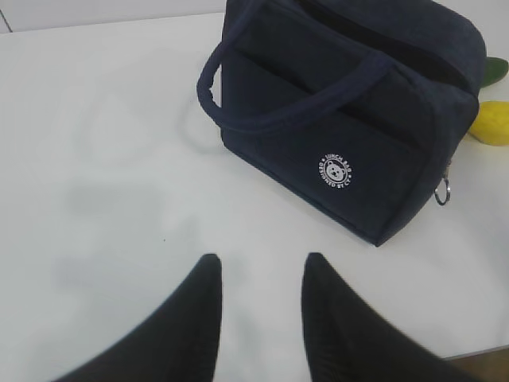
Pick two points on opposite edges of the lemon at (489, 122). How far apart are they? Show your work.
Actual size ≈ 5.6 cm
Edge pixels: (489, 101), (489, 144)
Size in the image = 144 − 101 = 43 px
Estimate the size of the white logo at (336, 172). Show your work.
Actual size ≈ 3.6 cm
Edge pixels: (322, 158), (348, 184)
Size in the image = √((348 − 322)² + (184 − 158)²) = 37 px
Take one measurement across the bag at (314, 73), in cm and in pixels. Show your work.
Actual size ≈ 23.1 cm
Edge pixels: (224, 25), (454, 150)
Size in the image = √((454 − 224)² + (150 − 25)²) = 262 px
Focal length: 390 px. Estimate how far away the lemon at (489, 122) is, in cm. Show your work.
Distance = focal length × actual size / size in the image = 390 × 5.6 / 43 = 50.8 cm
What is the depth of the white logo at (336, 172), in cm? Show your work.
Distance = focal length × actual size / size in the image = 390 × 3.6 / 37 = 37.9 cm
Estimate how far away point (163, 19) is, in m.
0.660
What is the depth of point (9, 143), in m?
0.503
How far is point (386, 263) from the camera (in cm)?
40.3
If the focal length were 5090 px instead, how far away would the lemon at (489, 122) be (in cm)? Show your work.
Distance = focal length × actual size / size in the image = 5090 × 5.6 / 43 = 662.9 cm
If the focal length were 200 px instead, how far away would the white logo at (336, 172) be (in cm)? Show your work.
Distance = focal length × actual size / size in the image = 200 × 3.6 / 37 = 19.5 cm
